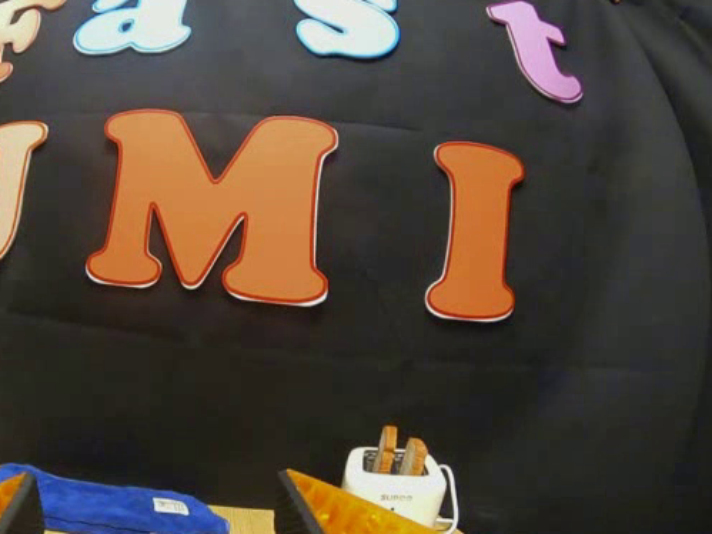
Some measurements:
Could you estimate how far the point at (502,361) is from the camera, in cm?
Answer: 64.5 cm
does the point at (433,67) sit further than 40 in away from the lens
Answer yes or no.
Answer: no
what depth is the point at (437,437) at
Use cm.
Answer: 61.8 cm
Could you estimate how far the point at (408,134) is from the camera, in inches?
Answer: 26.5 in
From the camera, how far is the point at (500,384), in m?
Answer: 0.641 m
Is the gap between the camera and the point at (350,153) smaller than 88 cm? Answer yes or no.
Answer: yes
